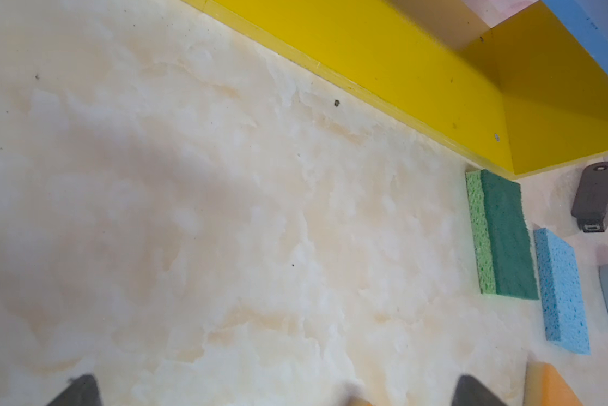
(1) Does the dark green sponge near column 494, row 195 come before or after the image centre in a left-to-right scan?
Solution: after
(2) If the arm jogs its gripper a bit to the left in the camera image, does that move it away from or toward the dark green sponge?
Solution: away from
